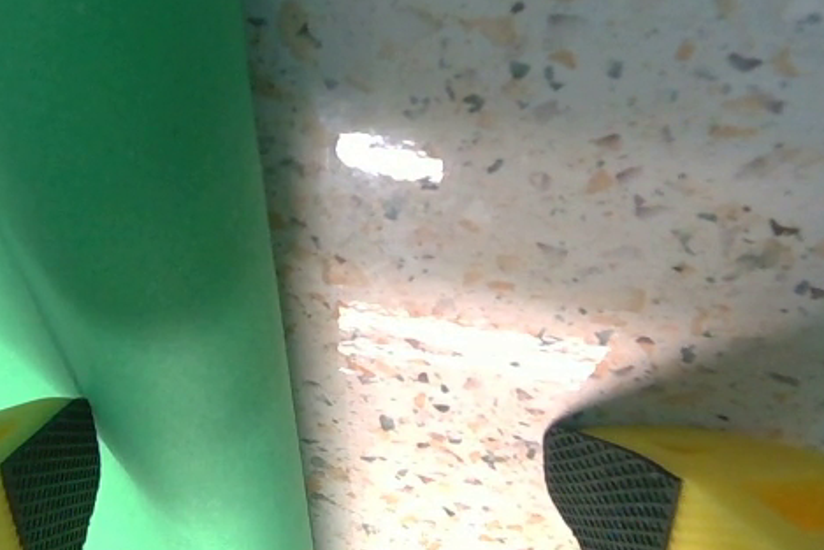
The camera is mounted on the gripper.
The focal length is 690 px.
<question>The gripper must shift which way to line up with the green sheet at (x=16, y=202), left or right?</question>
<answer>left</answer>
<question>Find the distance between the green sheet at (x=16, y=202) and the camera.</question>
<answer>approximately 3.3 in</answer>
